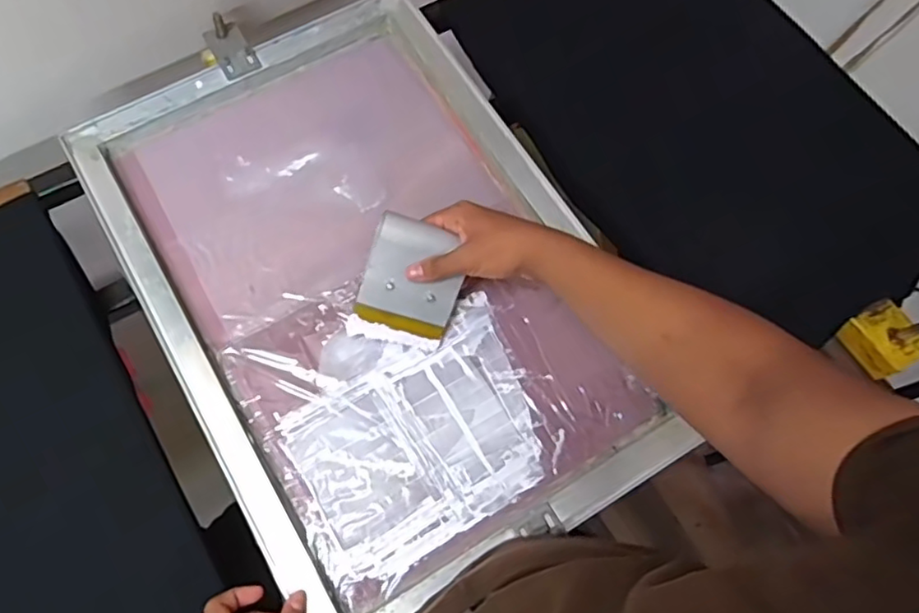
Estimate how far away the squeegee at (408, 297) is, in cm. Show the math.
Edges: (424, 221), (389, 339)
Physical size: about 12.6 cm
Apparent size = sqrt((424 - 389)^2 + (339 - 221)^2) = 123 px
Focal length: about 630 px
Depth = focal length * physical size / apparent size = 630 * 12.6 / 123 = 64.5 cm
